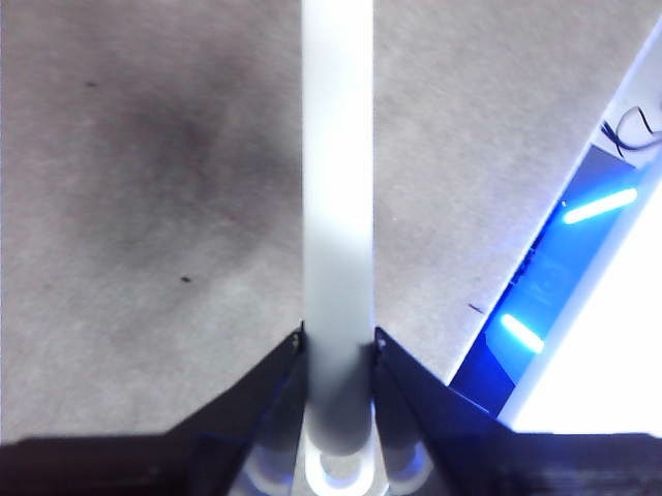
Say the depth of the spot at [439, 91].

The spot at [439, 91] sits 25.0 cm from the camera.

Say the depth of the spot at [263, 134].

The spot at [263, 134] sits 25.5 cm from the camera.

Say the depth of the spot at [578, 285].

The spot at [578, 285] sits 26.5 cm from the camera.

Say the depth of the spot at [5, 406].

The spot at [5, 406] sits 26.5 cm from the camera.

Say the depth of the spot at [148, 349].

The spot at [148, 349] sits 26.0 cm from the camera.

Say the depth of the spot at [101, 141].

The spot at [101, 141] sits 26.1 cm from the camera.

